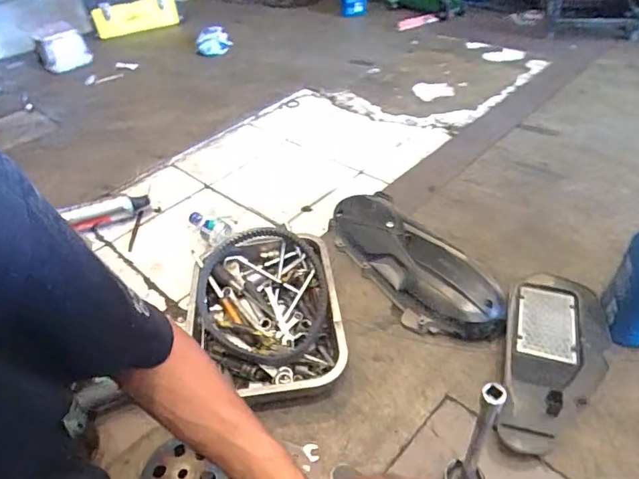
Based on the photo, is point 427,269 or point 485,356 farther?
point 427,269

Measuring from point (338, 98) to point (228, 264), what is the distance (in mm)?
871

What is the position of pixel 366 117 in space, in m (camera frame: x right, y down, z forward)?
(0.154, -0.406, 1.525)

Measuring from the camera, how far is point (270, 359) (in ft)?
2.565

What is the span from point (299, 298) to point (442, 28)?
1624 millimetres

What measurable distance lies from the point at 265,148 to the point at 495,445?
3.704 feet

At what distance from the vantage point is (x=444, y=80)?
1589mm

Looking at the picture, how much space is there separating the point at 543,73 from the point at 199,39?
156.7 cm

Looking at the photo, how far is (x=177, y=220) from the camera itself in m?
1.207

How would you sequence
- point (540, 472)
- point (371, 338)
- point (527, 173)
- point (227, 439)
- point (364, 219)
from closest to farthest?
point (227, 439), point (540, 472), point (371, 338), point (364, 219), point (527, 173)

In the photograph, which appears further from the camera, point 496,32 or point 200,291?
point 496,32

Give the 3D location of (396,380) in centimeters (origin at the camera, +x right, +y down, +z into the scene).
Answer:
(13.0, 24.0, 78.3)

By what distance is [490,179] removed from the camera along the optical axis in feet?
3.764

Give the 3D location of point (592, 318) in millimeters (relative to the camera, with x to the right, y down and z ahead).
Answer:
(484, 140, 828)

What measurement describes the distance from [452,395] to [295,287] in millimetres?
344

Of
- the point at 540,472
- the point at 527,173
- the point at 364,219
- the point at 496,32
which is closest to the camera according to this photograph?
the point at 540,472

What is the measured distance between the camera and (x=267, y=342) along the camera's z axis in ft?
2.568

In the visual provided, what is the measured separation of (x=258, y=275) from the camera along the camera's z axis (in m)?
0.912

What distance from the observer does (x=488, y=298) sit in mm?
819

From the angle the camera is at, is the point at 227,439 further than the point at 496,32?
No

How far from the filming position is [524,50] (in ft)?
5.562

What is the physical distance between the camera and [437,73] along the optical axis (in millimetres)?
1615

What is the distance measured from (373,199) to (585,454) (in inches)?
24.07
